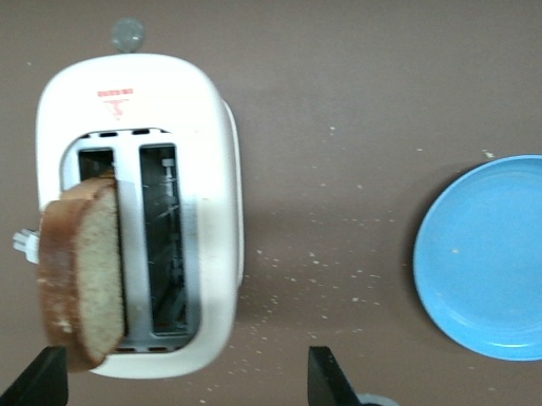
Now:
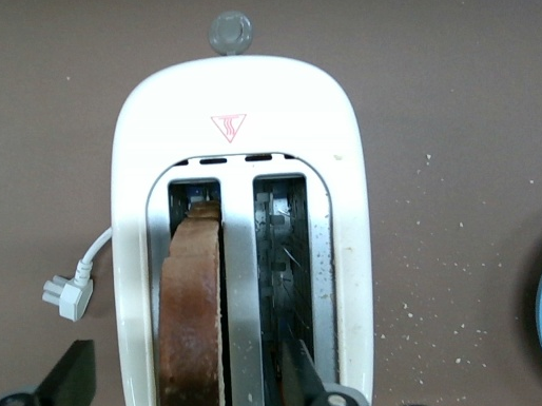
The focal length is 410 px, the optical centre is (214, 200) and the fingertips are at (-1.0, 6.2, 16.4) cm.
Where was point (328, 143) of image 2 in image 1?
[190, 120]
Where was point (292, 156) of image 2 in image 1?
[165, 130]
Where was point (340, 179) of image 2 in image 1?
[198, 147]
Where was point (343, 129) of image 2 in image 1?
[201, 109]
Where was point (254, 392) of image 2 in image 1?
[143, 305]
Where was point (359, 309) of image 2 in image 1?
[215, 243]
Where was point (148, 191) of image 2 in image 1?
[61, 157]
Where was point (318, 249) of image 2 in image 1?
[186, 199]
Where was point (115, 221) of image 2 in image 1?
[39, 181]
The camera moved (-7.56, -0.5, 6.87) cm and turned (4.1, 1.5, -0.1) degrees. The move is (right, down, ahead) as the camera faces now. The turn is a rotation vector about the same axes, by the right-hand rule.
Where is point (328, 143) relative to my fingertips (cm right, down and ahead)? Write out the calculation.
Match in image 1: (190, 120)
Lens distortion: small
With the camera's turn undone = (190, 120) rotated by (-4.1, -1.5, 0.1) degrees = (180, 150)
Shift in x = 180 - 328 = -148 px
Pixels from centre = 180 - 214 = -34 px
Depth = (focal length * move right - pixels from centre * move ahead) / shift = (410 * (-7.56) - (-34) * 6.87) / (-148) = (-3099.6 - (-233.58)) / (-148) = -2866.02 / (-148) = 19.4 cm
Right of the camera = (x - centre x) * depth / focal length = (328 - 214) * 19.4 / 410 = 5.4 cm
Down from the camera = (y - centre y) * depth / focal length = (143 - 200) * 19.4 / 410 = -2.7 cm
Offset = (right, down, depth) - fingertips = (5.4, -2.7, 19.4) - (-1.0, 6.2, 16.4) = (6.4, -8.9, 3.0) cm
Would the fingertips close on that exact spot? no
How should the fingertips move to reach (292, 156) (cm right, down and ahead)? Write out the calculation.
Match in image 1: (165, 130)
Lens distortion: small
With the camera's turn undone = (165, 130) rotated by (-4.1, -1.5, 0.1) degrees = (155, 160)
Shift in x = 155 - 292 = -137 px
Pixels from centre = 155 - 214 = -59 px
Depth = (focal length * move right - pixels from centre * move ahead) / shift = (410 * (-7.56) - (-59) * 6.87) / (-137) = (-3099.6 - (-405.33)) / (-137) = -2694.27 / (-137) = 19.7 cm
Right of the camera = (x - centre x) * depth / focal length = (292 - 214) * 19.7 / 410 = 3.7 cm
Down from the camera = (y - centre y) * depth / focal length = (156 - 200) * 19.7 / 410 = -2.1 cm
Offset = (right, down, depth) - fingertips = (3.7, -2.1, 19.7) - (-1.0, 6.2, 16.4) = (4.7, -8.3, 3.3) cm
Would the fingertips close on that exact spot? no
